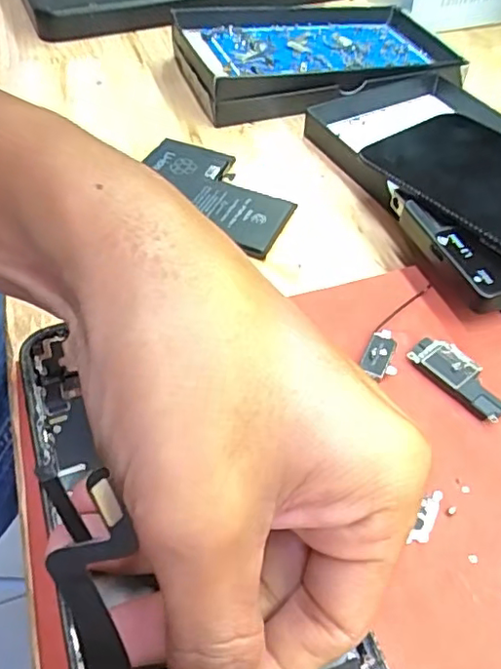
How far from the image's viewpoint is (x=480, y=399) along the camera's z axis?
21.0 cm

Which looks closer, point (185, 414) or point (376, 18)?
point (185, 414)

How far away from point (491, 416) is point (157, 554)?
140 mm

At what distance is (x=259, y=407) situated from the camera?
121 millimetres

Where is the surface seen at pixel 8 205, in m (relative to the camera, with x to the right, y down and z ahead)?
(-0.060, -0.032, 0.145)

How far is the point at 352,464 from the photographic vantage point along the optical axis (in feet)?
0.41

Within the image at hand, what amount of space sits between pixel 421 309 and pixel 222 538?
6.26 inches

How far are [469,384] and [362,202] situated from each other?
4.94 inches

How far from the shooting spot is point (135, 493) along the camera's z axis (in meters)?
0.12

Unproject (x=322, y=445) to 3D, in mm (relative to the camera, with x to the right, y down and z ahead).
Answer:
(15, 24, 124)

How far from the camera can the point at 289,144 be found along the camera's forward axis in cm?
34.0

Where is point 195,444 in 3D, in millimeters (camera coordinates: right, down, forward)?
(-11, 21, 114)

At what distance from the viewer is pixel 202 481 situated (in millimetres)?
114

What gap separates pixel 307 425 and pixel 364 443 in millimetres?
14

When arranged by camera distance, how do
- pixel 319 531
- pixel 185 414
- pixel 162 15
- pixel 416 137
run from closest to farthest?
pixel 185 414 < pixel 319 531 < pixel 416 137 < pixel 162 15

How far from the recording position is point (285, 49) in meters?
0.37

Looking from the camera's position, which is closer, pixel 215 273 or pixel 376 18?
pixel 215 273

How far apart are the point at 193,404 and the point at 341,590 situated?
0.208 feet

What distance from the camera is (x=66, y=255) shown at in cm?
13.2

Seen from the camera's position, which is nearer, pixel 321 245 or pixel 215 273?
pixel 215 273

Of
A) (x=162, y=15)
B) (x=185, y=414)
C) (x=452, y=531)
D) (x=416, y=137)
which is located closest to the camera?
(x=185, y=414)

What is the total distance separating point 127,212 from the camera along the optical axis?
0.423 feet
